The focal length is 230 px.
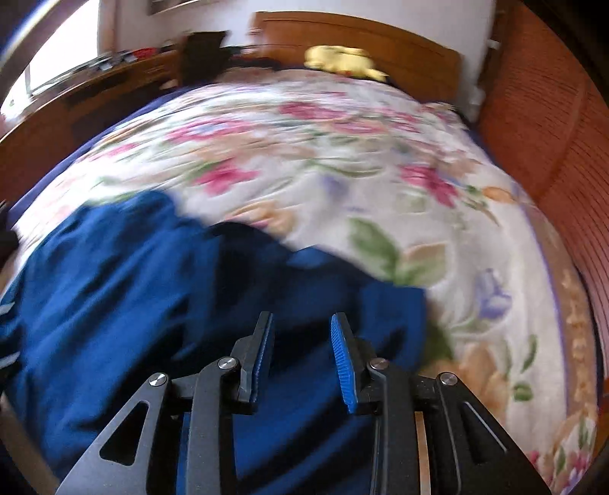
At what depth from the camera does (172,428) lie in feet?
0.168

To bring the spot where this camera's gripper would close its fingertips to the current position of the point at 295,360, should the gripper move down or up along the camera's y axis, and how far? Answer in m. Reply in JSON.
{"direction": "down", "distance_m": 0.050}

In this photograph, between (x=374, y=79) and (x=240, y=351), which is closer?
(x=240, y=351)

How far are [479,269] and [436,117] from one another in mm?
996

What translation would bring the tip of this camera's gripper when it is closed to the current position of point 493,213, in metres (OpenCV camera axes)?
(0.362, -0.123, 0.206)

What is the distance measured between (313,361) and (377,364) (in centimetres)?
12.5

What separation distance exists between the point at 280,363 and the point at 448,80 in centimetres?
166.1

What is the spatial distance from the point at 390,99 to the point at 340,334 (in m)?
1.214

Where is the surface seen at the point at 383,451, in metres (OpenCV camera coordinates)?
(0.020, 0.048, 0.041)

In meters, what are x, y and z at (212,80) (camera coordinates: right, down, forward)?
(-0.502, -0.989, 0.958)

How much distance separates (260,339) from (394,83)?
4.957 feet

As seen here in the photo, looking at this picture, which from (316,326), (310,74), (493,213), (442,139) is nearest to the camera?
(316,326)

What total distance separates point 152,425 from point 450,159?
72.9 centimetres

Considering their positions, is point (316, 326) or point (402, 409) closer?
point (402, 409)

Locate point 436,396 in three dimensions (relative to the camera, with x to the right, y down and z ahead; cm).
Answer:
(4.5, 4.6, 5.9)

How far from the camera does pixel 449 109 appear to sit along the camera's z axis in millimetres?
987

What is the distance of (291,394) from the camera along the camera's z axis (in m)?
0.167

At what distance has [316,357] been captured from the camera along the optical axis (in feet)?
0.623

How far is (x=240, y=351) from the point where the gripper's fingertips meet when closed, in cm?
5.2

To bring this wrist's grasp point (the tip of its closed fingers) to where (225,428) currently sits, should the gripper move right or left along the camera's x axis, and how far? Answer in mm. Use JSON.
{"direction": "left", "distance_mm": 22}

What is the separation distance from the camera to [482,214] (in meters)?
0.343

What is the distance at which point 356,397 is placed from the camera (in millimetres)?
64

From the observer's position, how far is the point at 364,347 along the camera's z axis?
8.8 cm

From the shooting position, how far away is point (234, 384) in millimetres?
70

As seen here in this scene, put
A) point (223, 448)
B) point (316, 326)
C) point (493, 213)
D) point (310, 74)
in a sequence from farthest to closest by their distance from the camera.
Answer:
point (310, 74)
point (493, 213)
point (316, 326)
point (223, 448)

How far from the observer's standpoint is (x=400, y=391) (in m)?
0.061

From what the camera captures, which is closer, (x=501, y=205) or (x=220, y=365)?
(x=220, y=365)
